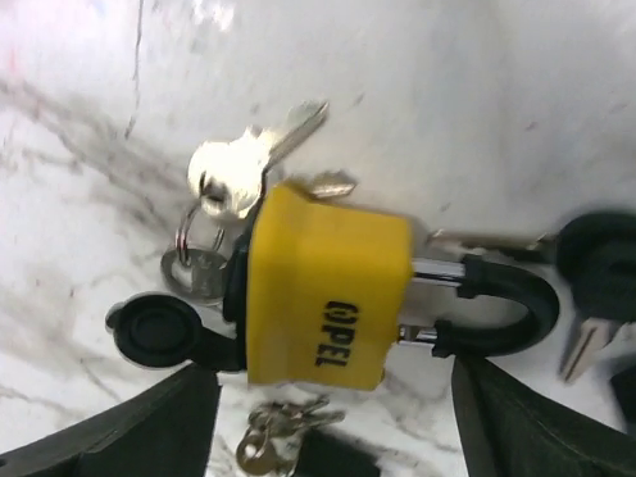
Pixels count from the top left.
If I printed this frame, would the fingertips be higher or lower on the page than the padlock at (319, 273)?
lower
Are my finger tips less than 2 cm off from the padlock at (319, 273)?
no
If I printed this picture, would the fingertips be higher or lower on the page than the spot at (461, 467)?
higher
